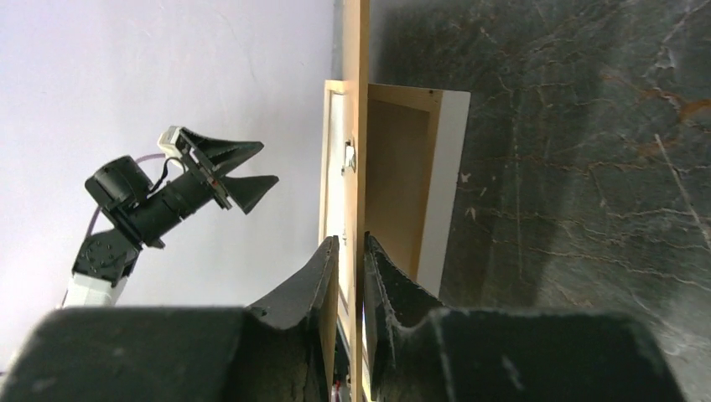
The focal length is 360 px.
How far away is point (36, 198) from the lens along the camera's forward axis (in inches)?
27.52

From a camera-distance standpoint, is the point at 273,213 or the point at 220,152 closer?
the point at 220,152

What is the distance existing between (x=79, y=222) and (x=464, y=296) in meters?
0.80

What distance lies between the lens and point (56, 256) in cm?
74.2

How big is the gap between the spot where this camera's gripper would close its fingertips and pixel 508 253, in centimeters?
10.1

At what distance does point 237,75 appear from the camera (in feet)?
2.33

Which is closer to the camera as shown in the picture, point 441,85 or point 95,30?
point 441,85

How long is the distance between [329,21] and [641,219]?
0.71m

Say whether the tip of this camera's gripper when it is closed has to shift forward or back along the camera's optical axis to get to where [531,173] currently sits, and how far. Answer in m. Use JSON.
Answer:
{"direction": "forward", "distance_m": 0.032}

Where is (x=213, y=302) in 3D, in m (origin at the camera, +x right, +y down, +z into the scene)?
(-0.334, 0.239, 0.860)

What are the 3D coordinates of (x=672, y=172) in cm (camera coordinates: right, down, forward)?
(10.6, -1.0, 12.0)

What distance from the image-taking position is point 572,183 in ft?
0.52

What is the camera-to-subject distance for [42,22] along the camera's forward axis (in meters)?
0.61

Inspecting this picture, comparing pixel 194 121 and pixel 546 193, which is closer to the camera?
pixel 546 193

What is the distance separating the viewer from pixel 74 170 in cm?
69.9

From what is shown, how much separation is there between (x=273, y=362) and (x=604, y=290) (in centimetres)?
14.8

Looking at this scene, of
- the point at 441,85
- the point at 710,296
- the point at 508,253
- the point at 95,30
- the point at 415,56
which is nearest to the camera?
the point at 710,296

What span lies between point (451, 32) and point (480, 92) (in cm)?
6.3

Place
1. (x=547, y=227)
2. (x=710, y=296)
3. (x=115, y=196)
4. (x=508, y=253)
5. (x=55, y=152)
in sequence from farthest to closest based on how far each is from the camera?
(x=55, y=152), (x=115, y=196), (x=508, y=253), (x=547, y=227), (x=710, y=296)

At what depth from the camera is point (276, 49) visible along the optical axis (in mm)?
712

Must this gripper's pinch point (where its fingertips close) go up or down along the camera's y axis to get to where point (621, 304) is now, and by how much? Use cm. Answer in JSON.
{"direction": "down", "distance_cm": 2.2}

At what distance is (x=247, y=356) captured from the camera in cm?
3.7

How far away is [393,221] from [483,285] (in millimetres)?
121

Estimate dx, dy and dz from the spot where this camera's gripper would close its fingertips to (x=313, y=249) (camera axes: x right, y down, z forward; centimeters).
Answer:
(-9.4, 9.6, 72.5)

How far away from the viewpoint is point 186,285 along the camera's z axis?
0.83 meters

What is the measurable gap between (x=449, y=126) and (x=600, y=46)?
0.10 metres

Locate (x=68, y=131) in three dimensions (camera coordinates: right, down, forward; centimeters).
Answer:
(-53.7, -13.3, 67.6)
